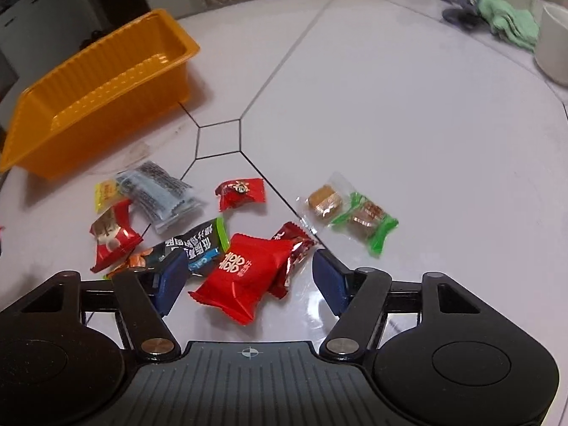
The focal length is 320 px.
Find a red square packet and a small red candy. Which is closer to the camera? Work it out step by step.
Red square packet: at (246, 273), depth ≈ 18.6 cm
Small red candy: at (241, 193), depth ≈ 24.5 cm
Compare the depths: 18.6 < 24.5
Closer: red square packet
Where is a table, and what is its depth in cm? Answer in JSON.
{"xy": [398, 107], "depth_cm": 28.6}
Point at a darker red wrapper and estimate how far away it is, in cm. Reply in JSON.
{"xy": [295, 256], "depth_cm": 20.8}
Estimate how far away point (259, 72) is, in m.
0.37
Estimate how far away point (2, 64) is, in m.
1.62
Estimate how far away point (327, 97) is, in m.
0.32
